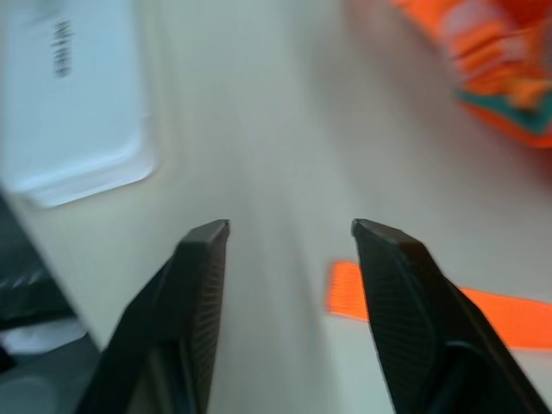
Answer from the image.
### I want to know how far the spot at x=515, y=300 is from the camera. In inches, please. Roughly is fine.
It's roughly 6in from the lens.

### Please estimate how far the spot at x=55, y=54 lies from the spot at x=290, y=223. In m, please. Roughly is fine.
approx 0.15m

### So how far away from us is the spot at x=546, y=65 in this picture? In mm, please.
Estimated at 150mm.

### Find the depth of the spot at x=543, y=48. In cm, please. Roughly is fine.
Close to 15cm.

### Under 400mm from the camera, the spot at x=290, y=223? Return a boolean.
True

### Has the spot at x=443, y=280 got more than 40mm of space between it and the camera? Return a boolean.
True

